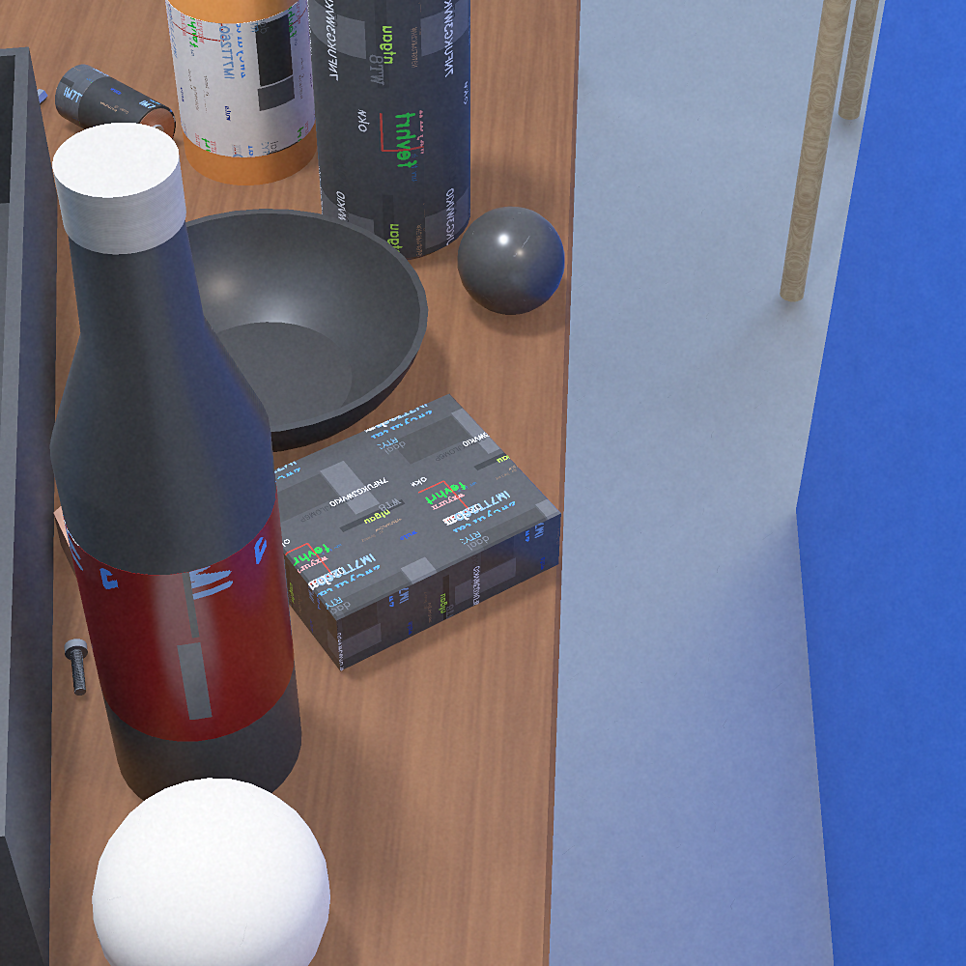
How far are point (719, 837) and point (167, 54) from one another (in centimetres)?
102.7

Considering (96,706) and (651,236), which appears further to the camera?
(651,236)

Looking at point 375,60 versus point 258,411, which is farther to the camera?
point 375,60

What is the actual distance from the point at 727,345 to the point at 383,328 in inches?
57.86

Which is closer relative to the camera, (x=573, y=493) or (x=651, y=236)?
(x=573, y=493)

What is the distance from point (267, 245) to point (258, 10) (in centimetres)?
9.7

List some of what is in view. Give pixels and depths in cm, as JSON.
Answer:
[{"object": "ball", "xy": [511, 260], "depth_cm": 74.4}, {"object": "bolt", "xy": [76, 657], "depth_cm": 64.3}]

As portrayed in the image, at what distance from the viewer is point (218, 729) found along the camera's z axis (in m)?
0.57

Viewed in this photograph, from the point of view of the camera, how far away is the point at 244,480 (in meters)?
0.52

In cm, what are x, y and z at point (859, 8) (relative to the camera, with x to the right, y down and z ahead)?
(46.4, -58.5, 237.2)

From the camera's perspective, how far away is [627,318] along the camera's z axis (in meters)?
2.21

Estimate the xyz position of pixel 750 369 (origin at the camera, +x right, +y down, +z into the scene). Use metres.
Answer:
(0.298, -0.127, 2.148)

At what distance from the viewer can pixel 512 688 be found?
64.2 cm

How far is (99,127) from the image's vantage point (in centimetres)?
47.0

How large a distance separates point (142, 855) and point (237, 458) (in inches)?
4.38

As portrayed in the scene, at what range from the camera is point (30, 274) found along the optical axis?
2.294 feet

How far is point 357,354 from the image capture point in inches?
29.44

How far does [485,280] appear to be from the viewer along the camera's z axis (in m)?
0.75
